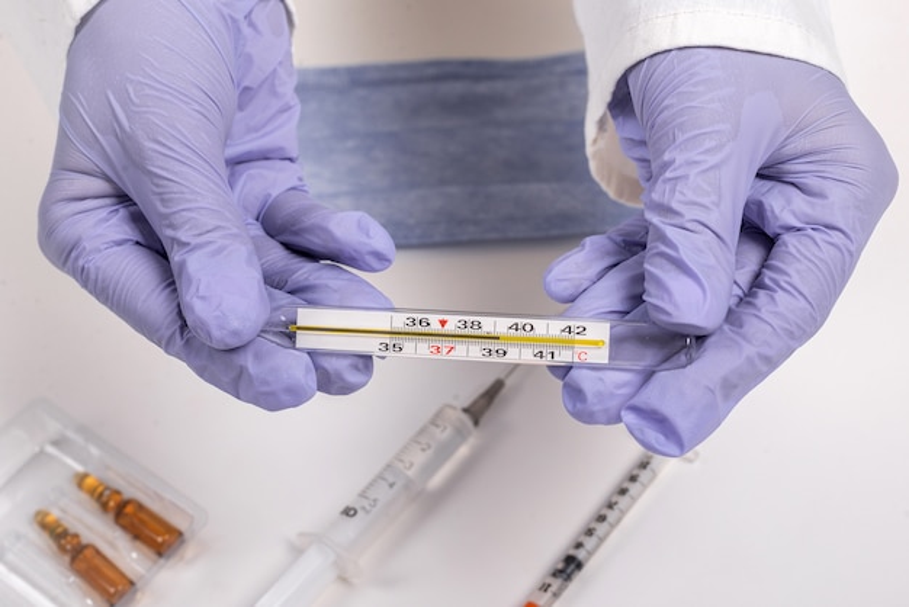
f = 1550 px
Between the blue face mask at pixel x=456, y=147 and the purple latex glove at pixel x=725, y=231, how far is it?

Approximately 18.9 cm.

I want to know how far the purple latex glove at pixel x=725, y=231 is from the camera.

Approximately 42.6 cm.

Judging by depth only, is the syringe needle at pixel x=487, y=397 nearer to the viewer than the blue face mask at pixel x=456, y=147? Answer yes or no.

Yes.

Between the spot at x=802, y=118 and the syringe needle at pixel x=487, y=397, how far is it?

Approximately 13.9 cm.

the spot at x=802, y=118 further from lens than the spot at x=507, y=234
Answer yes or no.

No.

